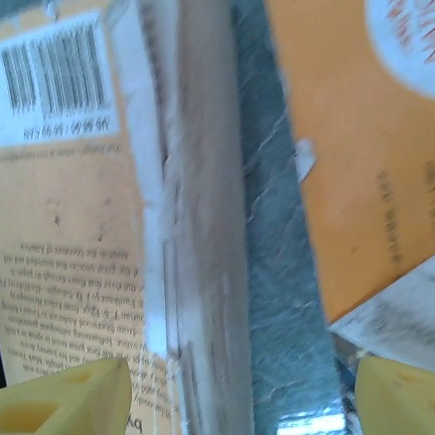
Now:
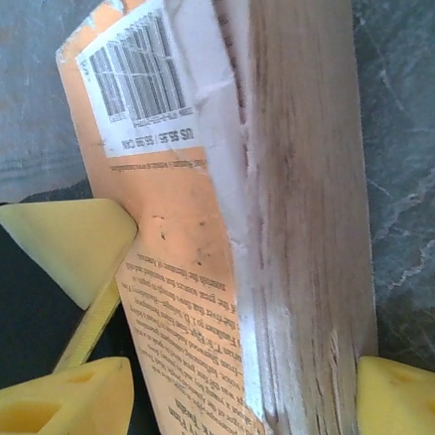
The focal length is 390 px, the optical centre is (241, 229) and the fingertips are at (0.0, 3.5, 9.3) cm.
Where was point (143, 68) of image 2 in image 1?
[66, 68]
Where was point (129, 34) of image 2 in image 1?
[57, 39]
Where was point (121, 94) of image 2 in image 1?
[36, 88]
